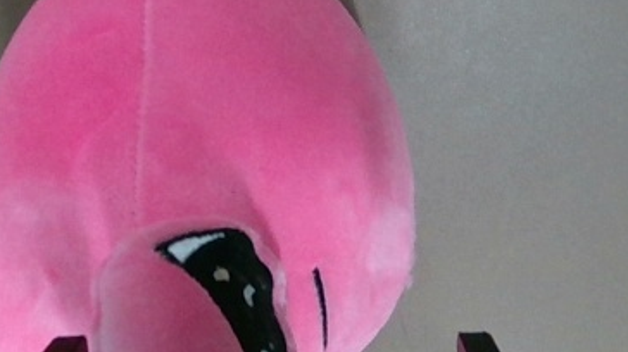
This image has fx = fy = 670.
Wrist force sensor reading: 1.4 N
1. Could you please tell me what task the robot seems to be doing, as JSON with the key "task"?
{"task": "reaching for or positioning over a soft plush item, possibly to grasp it"}
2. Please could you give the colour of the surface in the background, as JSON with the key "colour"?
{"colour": "grey"}
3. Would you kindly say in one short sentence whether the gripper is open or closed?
The gripper appears to be open.
4. How far left or right, up or down, and forward or back must the fingertips move to reach the toy at (185, 173)?
Left 2.0 cm, up 4.5 cm and back 0.3 cm
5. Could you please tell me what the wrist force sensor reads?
It reads 1.4 N.
